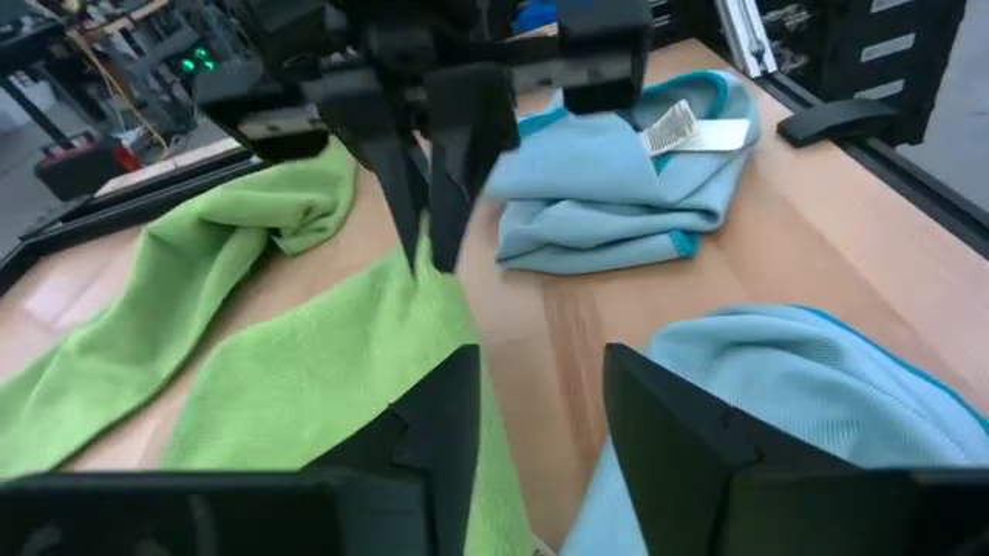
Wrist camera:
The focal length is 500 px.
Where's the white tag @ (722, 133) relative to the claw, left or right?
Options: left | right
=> right
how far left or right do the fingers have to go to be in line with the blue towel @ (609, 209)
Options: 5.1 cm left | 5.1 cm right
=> 5.1 cm right
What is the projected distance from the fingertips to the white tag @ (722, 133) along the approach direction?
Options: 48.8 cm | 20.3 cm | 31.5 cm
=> 20.3 cm
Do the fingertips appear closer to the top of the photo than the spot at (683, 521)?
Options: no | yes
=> yes
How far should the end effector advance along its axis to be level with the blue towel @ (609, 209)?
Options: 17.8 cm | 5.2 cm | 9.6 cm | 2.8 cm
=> 17.8 cm
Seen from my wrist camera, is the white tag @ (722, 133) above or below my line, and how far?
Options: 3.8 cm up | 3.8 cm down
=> 3.8 cm up
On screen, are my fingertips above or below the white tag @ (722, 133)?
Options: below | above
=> below
